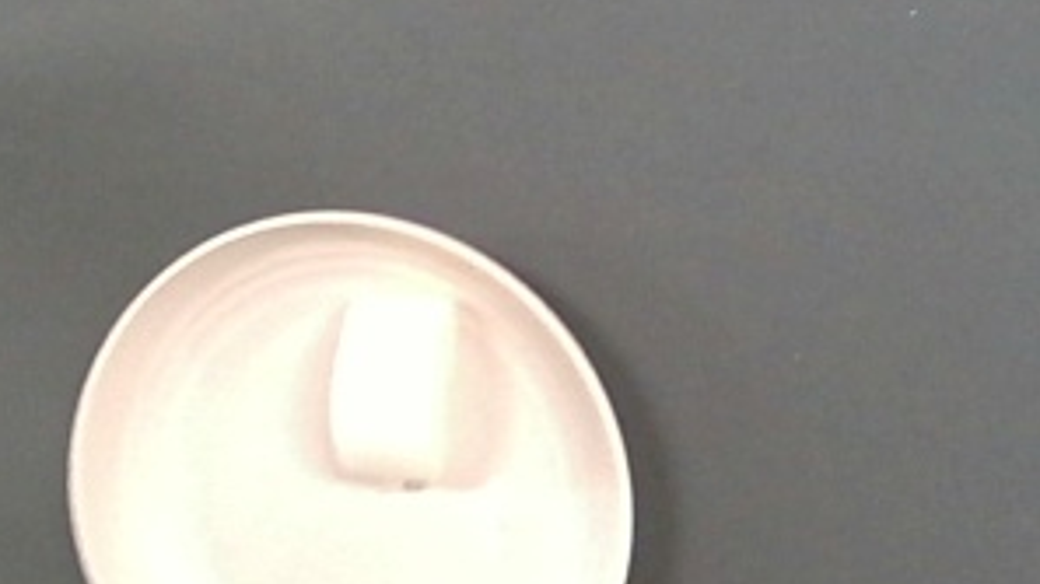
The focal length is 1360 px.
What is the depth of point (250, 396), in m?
0.474
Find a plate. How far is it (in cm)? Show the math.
Pixel: (355, 487)
Edge pixels: (71, 500), (632, 500)
Size in pixels = 632 - 71 = 561 px
Real size ~ 19.4 cm
Depth = focal length * real size / size in pixels = 1360 * 19.4 / 561 = 47.0 cm
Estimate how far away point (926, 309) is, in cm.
42.3
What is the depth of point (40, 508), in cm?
51.0
